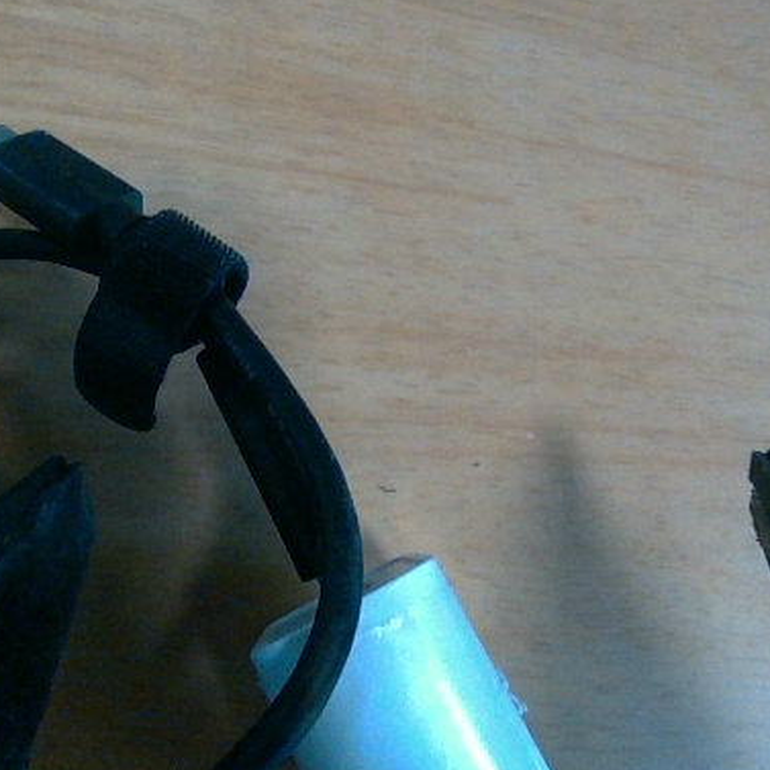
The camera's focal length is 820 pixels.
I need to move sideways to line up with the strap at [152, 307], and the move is 1.3 in left.
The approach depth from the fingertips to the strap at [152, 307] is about 0.4 in.
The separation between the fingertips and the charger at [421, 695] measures 1.0 in.
